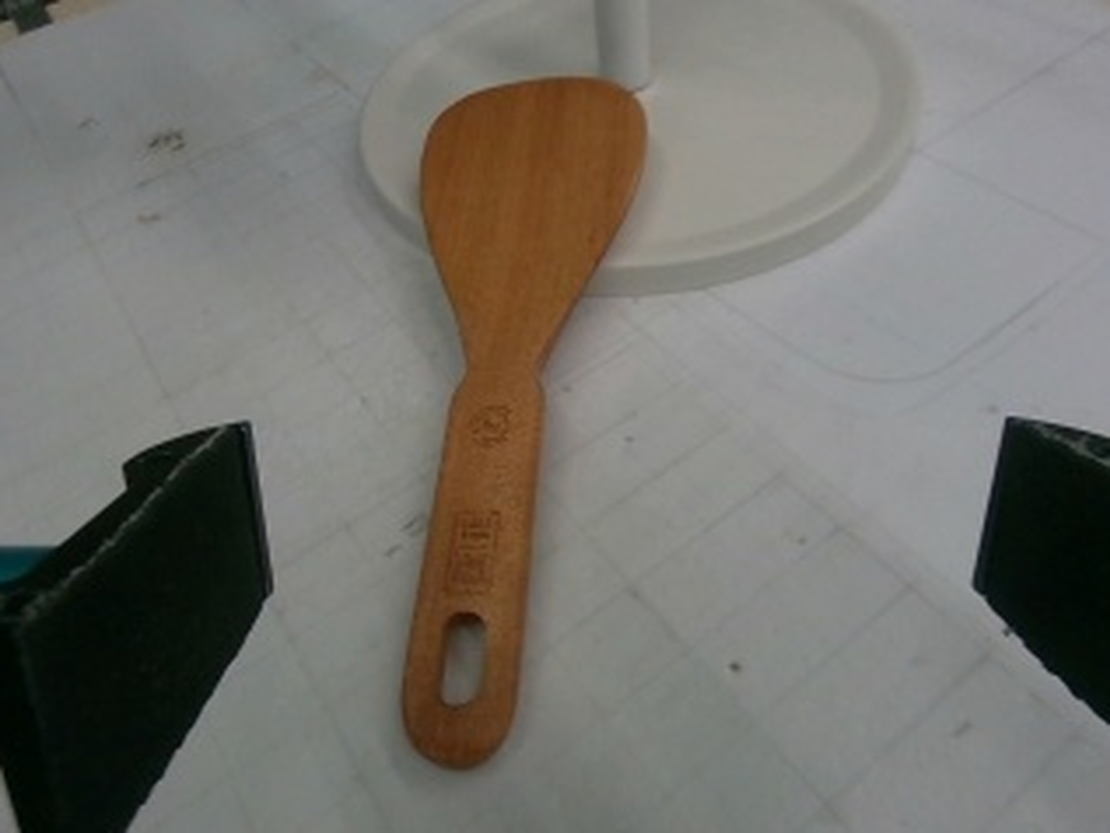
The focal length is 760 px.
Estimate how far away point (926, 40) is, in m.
0.305
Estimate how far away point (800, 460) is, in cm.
19.2
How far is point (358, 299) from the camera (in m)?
0.250
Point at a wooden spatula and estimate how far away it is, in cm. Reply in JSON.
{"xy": [530, 166], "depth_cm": 24.6}
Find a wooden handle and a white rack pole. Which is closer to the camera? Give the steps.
Wooden handle: pixel (481, 540), depth ≈ 17.4 cm
White rack pole: pixel (625, 40), depth ≈ 27.1 cm
Compare the depths: 17.4 < 27.1
Closer: wooden handle
